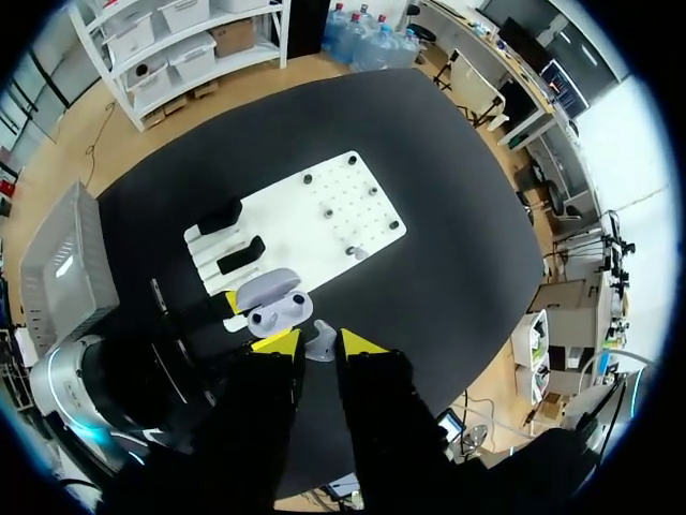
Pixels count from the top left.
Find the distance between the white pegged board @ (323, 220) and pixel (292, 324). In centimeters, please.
~18.7 cm
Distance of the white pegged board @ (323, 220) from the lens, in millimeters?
~314 mm
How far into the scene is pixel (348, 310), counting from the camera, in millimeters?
~304 mm
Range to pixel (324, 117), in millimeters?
~353 mm
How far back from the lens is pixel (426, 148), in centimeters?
~38.1 cm
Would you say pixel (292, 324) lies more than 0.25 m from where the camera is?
No
